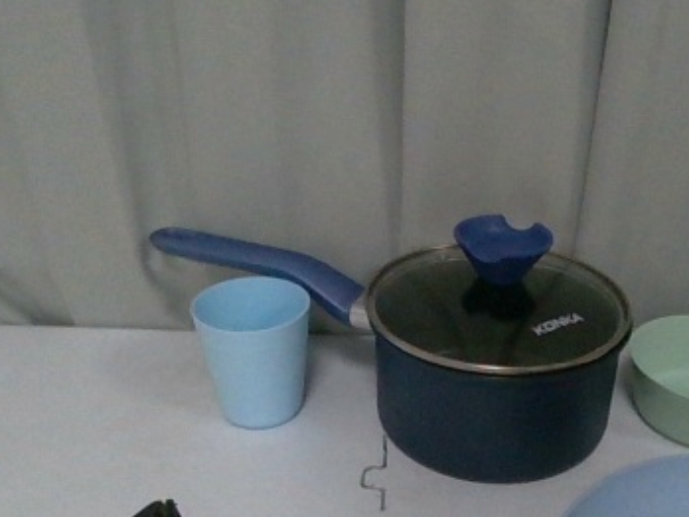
Operator: Estimate the distance between the camera and point x=228, y=229. Roughly is fine.
Robot: roughly 23 in
Operator: Work out how far point x=44, y=470 is from point x=186, y=437. Roughly is fine.
Robot: roughly 4 in
Operator: How far is point x=44, y=470 from me, looking through this camera? Roughly is fine.
Robot: roughly 20 in
Operator: Ranking point x=439, y=369 and point x=186, y=437 by distance from the camera, which comes out farther?
Robot: point x=186, y=437
